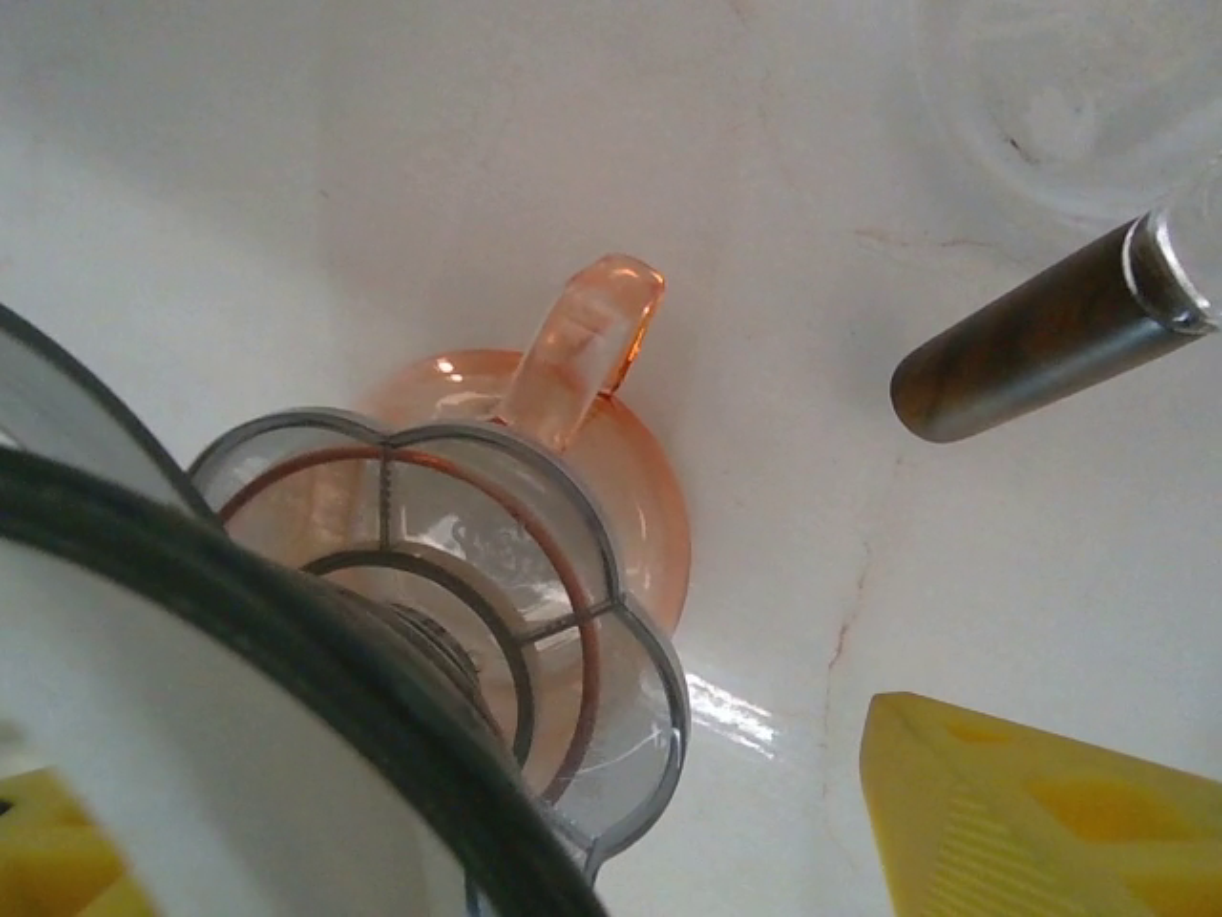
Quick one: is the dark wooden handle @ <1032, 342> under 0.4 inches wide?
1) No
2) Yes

1) No

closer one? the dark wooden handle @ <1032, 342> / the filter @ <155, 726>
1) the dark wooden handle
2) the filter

2) the filter

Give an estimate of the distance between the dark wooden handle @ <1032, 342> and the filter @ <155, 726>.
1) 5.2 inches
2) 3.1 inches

1) 5.2 inches

